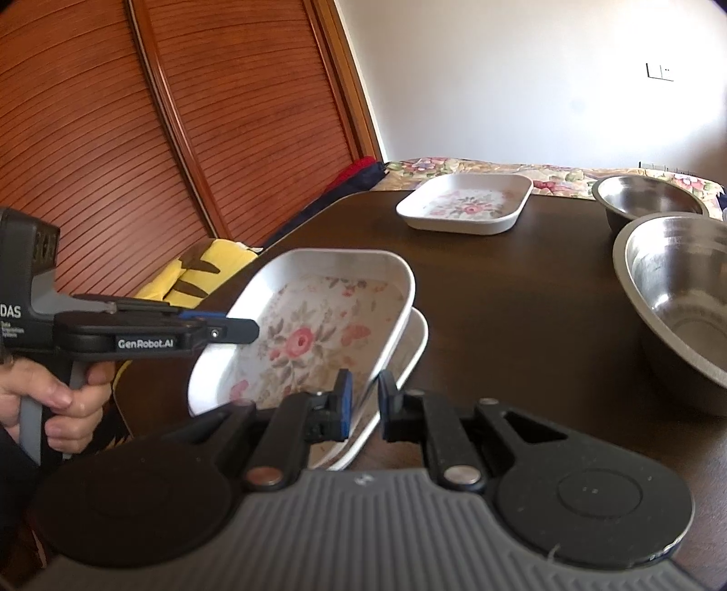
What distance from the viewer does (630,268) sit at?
0.148m

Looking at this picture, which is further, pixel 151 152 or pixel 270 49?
pixel 270 49

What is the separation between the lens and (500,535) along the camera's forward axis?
39 mm

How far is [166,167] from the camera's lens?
2.390 feet

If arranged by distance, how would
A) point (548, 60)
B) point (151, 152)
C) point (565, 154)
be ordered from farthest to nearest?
point (565, 154), point (548, 60), point (151, 152)

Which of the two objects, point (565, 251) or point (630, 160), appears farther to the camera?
point (630, 160)

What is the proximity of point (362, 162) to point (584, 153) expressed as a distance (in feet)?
4.396

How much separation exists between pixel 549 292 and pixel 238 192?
902mm

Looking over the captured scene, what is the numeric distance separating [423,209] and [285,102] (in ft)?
2.826

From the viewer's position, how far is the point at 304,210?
1.052 metres

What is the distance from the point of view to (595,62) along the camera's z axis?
112.9 cm

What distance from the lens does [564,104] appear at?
1408 millimetres

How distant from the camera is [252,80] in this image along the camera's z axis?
0.842 m

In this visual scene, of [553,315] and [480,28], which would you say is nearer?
[553,315]

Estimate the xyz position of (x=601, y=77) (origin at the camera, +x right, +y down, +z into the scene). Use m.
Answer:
(1.276, -1.203, 1.167)

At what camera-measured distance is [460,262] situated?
0.288 metres

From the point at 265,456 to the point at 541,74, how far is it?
6.861 feet

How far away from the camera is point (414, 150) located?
6.971 ft

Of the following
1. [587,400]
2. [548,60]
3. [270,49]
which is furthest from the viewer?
[548,60]

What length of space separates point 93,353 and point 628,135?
2.191 metres

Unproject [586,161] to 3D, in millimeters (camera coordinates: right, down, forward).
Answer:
(1293, -810, 1533)

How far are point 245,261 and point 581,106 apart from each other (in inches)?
74.57

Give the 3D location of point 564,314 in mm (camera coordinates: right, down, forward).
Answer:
(138, 10, 204)
